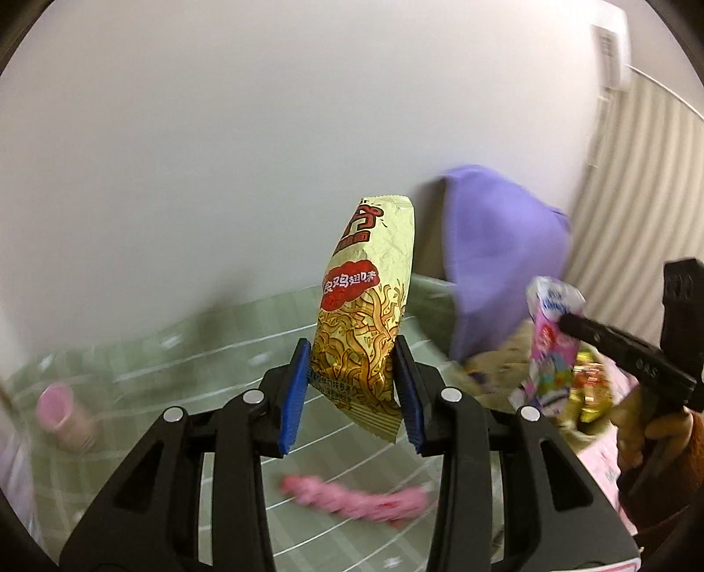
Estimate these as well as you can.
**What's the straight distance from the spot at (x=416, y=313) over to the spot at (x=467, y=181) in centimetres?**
22.5 cm

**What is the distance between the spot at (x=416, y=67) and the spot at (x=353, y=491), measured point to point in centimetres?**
47.2 cm

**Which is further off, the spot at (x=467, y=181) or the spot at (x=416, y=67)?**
the spot at (x=467, y=181)

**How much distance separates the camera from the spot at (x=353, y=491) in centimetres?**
21.0 cm

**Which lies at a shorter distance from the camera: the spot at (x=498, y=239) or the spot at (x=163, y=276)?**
the spot at (x=163, y=276)

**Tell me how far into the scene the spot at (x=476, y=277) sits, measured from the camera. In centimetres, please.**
39.0 cm

